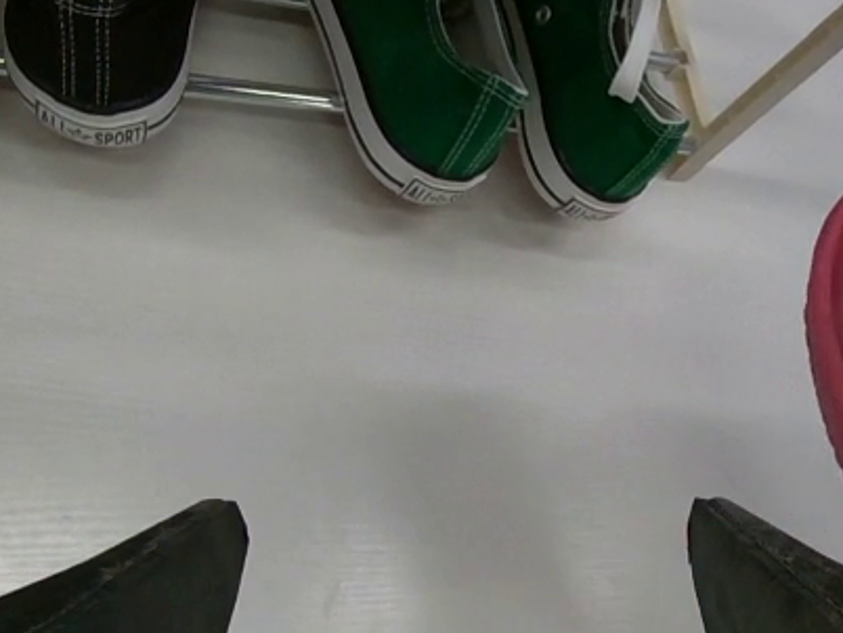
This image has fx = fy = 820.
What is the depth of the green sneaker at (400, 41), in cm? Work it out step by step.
Actual size: about 7.7 cm
Edge pixels: (334, 65), (495, 7)
Size in pixels = sqrt((495 - 334)^2 + (65 - 7)^2) = 171 px
Distance = focal length * actual size / size in pixels = 820 * 7.7 / 171 = 36.9 cm
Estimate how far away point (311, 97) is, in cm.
38.3
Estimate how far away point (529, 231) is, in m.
0.446
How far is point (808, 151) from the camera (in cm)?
57.0
